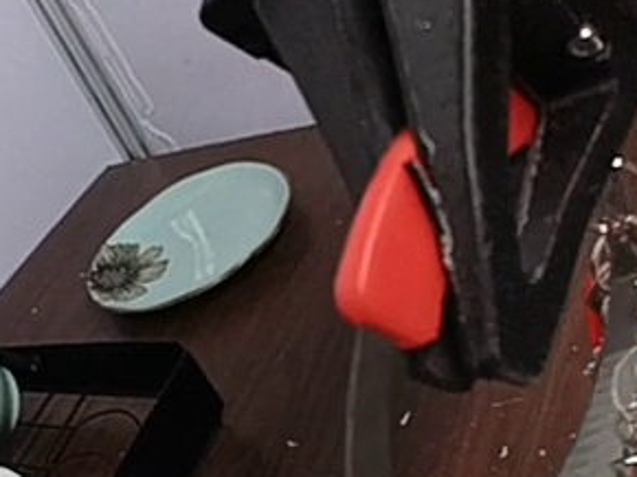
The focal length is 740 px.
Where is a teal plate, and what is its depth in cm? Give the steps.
Position in the image: (194, 236)
Edge pixels: (97, 300), (283, 176)
Apparent span = √((283 − 97)² + (300 − 176)²) = 224 px
Actual span ≈ 19.4 cm
Depth = focal length × actual span ÷ apparent span = 740 × 19.4 ÷ 224 = 64.1 cm
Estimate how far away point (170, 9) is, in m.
0.797
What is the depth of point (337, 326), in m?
0.490
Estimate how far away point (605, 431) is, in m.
0.150
